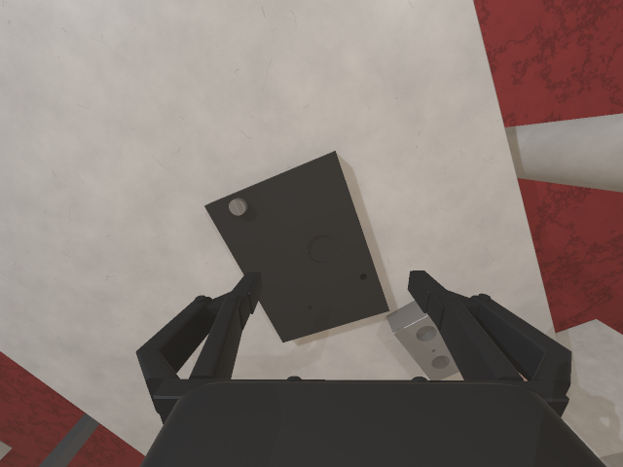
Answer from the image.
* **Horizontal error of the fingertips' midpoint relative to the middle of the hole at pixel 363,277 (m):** 0.079 meters
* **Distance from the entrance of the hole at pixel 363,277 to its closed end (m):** 0.006 meters
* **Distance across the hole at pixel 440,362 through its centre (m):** 0.023 meters
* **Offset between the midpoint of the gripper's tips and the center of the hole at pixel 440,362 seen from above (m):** 0.233 meters
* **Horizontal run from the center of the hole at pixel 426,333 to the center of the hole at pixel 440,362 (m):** 0.053 meters
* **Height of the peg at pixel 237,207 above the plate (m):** 0.007 meters
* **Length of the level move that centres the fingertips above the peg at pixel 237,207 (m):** 0.094 meters
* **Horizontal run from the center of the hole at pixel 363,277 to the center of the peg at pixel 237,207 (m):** 0.161 meters
